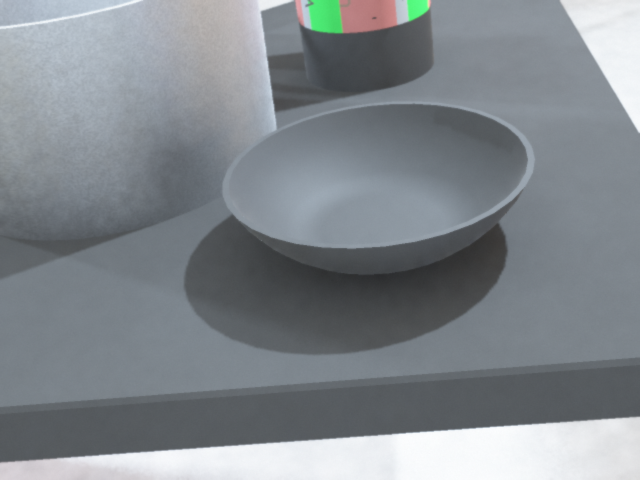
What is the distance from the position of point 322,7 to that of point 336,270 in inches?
9.55

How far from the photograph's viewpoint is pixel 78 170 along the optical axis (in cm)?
46.6

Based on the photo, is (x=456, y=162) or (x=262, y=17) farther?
(x=262, y=17)

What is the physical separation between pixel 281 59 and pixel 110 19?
0.26 metres

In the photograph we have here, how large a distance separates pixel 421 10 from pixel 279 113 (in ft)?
0.37

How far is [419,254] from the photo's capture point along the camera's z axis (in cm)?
38.3

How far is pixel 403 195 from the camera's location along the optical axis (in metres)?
0.47

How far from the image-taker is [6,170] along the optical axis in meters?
0.47

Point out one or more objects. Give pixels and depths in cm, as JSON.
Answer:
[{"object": "bowl", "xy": [379, 184], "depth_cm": 48.4}]

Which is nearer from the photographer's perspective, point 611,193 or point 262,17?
point 611,193

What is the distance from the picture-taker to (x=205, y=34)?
466 millimetres

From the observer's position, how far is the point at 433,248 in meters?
0.38

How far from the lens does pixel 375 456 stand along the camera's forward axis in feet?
4.10

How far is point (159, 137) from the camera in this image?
47.0 centimetres

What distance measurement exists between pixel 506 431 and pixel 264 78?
855 millimetres

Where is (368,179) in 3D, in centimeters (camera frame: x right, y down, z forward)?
(2.5, -3.1, 48.6)

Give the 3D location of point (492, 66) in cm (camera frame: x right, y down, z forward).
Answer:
(11.3, -11.4, 61.4)
